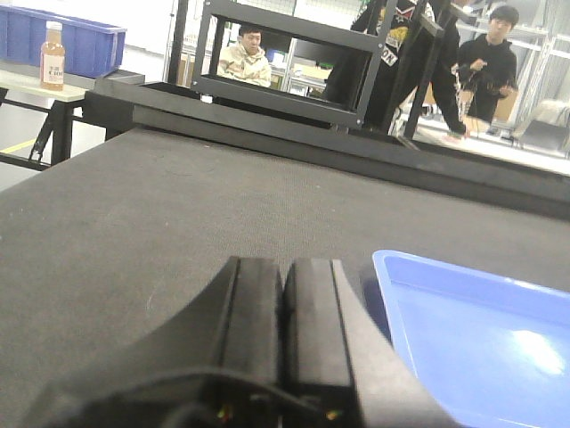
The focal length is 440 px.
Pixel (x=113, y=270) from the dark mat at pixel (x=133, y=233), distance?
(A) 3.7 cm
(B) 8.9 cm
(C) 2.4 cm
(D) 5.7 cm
B
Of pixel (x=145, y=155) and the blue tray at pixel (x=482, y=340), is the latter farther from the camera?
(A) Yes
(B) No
B
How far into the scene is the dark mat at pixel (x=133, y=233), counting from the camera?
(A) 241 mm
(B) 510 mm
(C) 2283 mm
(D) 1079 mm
B
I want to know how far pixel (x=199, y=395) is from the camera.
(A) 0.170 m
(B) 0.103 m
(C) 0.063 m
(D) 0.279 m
C
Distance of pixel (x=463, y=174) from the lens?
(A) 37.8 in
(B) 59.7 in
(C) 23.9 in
A
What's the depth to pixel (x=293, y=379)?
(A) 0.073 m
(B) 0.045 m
A
